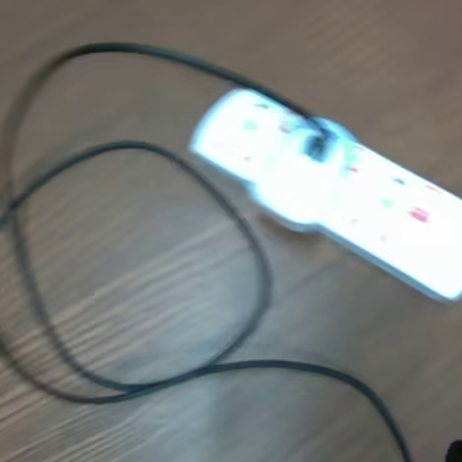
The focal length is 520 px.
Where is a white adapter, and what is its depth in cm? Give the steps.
Location: (347, 195)
Edge pixels: (320, 230), (368, 149)
Apparent span = √((368 − 320)² + (230 − 149)²) = 94 px
Actual span ≈ 6.6 cm
Distance = focal length × actual span / apparent span = 520 × 6.6 / 94 = 36.5 cm
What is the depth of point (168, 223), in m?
0.390
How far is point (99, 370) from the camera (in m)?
0.378
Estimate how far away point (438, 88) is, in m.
0.382
